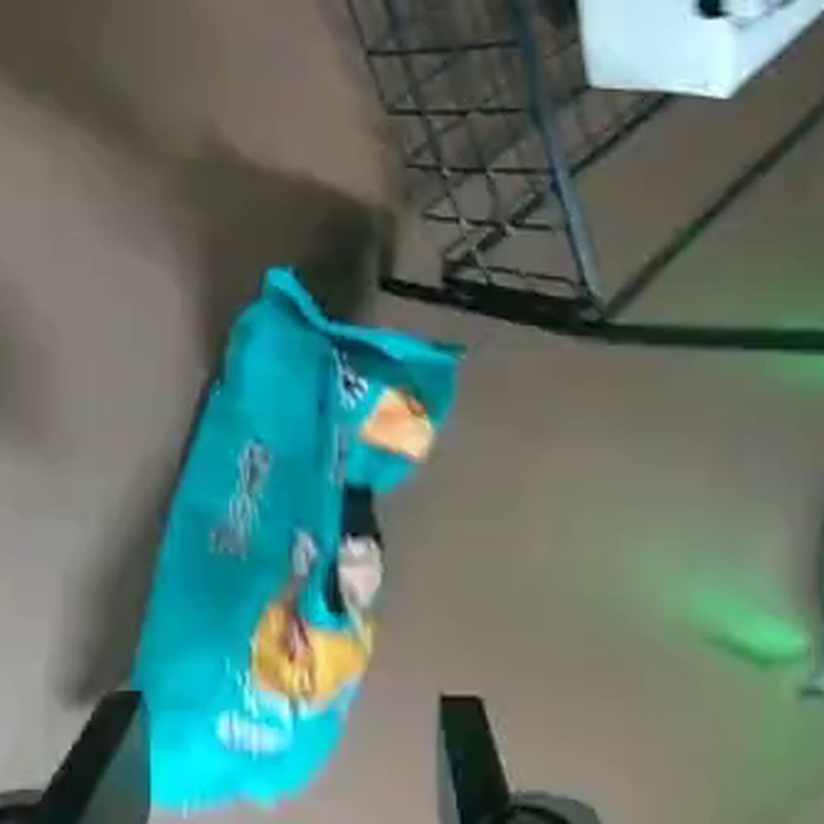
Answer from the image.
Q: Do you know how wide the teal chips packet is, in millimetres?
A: The breadth of the teal chips packet is about 49 mm.
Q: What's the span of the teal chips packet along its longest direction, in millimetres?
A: In the real world, the longest dimension of the teal chips packet is about 107 mm.
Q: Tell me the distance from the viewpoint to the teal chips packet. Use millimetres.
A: The distance from the camera to the teal chips packet is 196 mm.
